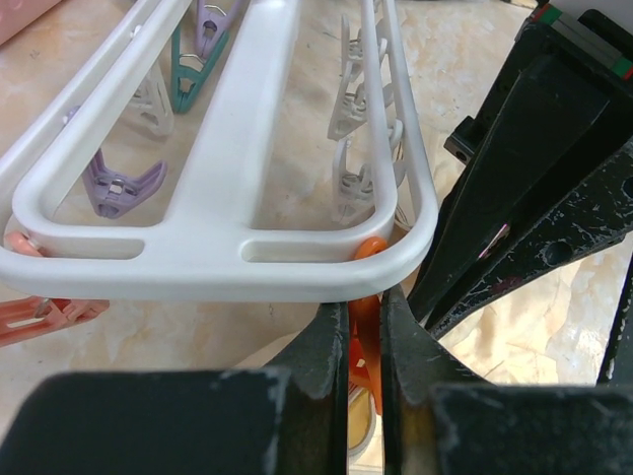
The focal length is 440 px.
How far is the point at [269, 145] from me, looking through this camera? Use cm.

approximately 15.3 centimetres

For the point at [157, 14] and the point at [438, 85], whose distance to the camera is larger?

the point at [438, 85]

Compute the depth of the point at [486, 115] in camera coordinates. Use cm.

approximately 14.9 centimetres

If you stretched a string from the point at [157, 14] straight to the point at [222, 127], how long would it be? Use cm.

approximately 7.8 centimetres

How long would a straight line from the point at [269, 145] to the point at [57, 350] be? Use cm.

approximately 15.9 centimetres

Quick one: the point at [222, 127] or the point at [407, 53], which is farther out from the camera?

the point at [407, 53]

So is the point at [57, 350] further from the camera than 10 centimetres, would you say? (Y/N)

Y

